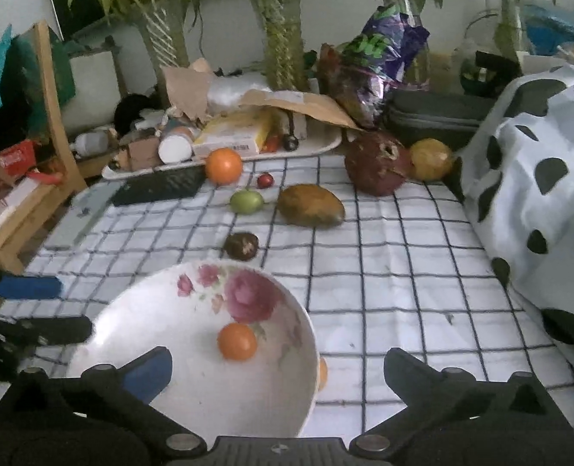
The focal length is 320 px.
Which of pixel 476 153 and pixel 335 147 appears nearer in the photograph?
pixel 476 153

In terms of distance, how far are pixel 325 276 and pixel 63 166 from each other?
895 millimetres

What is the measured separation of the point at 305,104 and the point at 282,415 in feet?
1.35

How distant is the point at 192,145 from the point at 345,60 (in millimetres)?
282

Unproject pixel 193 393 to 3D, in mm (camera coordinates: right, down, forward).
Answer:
(-67, 113, 204)

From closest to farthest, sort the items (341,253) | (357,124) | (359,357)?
(359,357), (341,253), (357,124)

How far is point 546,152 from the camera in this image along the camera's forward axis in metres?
0.27

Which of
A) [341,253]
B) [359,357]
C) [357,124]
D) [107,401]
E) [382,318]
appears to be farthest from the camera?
[357,124]

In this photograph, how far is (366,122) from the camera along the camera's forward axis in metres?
0.46

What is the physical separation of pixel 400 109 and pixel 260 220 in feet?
0.81

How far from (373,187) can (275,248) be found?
0.13m

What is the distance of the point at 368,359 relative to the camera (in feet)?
0.72

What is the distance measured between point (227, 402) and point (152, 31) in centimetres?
63.7

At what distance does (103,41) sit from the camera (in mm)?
940

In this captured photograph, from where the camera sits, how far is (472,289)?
25.5 cm

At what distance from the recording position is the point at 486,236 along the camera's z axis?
0.28m

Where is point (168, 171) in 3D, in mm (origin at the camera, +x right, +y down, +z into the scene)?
(-184, -101, 481)

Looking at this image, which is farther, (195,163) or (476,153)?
(195,163)

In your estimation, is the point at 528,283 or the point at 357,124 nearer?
the point at 528,283

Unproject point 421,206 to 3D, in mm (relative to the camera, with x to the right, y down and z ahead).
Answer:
(154, -34, 350)

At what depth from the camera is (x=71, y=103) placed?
2.692ft

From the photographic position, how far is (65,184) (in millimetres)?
794

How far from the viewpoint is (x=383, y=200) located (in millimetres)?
368
